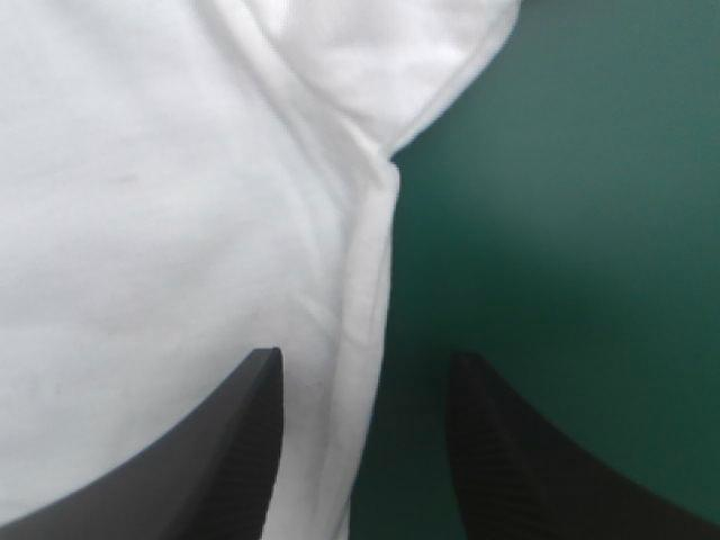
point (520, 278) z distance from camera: 12.8 cm
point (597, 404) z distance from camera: 13.4 cm
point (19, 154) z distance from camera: 12.7 cm
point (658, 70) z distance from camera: 11.6 cm
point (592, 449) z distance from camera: 13.7 cm
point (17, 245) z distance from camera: 13.2 cm
